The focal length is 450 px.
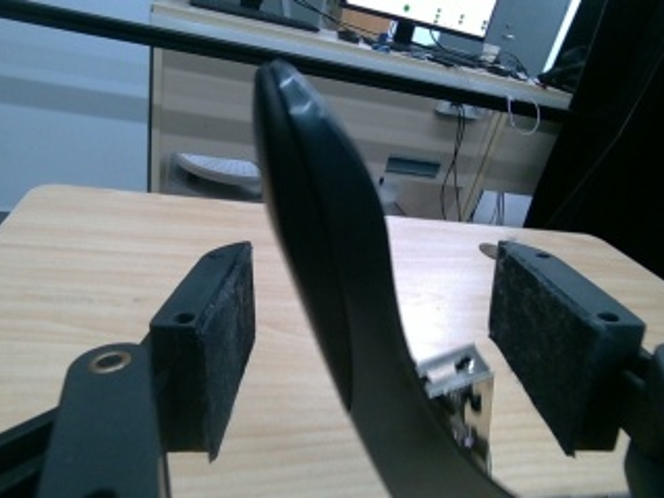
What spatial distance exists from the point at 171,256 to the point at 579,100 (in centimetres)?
136.2

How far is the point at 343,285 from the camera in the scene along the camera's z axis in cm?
8.9

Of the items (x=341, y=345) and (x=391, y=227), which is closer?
(x=341, y=345)

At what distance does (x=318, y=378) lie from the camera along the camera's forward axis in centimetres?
32.4

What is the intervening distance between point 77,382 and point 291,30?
1579 mm

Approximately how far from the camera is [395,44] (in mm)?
1800

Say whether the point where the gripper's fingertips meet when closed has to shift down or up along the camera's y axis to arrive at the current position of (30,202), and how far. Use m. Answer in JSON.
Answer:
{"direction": "up", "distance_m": 0.055}

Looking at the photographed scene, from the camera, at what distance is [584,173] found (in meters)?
1.41

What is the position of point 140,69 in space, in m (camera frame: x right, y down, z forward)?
(-0.537, -0.503, 1.251)

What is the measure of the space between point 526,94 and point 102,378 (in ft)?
5.02

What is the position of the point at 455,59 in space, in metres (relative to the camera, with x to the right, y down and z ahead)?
(0.462, -0.711, 1.683)

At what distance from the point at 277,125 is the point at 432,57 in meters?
1.73

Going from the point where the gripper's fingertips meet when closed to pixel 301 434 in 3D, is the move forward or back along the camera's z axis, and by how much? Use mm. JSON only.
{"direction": "forward", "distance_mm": 167}

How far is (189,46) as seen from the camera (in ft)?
3.33

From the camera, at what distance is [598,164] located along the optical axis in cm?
134.3

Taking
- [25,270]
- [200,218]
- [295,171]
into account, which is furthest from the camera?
[200,218]

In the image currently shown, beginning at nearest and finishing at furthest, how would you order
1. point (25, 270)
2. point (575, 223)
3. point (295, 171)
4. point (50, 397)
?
point (295, 171)
point (50, 397)
point (25, 270)
point (575, 223)

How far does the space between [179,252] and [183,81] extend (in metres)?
1.07

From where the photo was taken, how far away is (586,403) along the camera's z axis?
72 mm

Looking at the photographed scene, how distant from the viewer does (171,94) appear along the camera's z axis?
52.85 inches

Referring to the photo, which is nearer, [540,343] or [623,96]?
[540,343]

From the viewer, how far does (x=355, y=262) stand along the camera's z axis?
0.288 ft

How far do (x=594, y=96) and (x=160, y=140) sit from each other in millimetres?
1325

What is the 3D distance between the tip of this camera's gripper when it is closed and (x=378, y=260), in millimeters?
25

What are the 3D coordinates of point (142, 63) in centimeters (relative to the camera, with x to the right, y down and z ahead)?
(-52.8, -51.7, 124.3)

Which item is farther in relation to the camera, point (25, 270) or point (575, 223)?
point (575, 223)

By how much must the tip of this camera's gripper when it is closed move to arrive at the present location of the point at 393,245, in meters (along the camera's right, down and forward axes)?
(0.064, -0.011, 0.427)
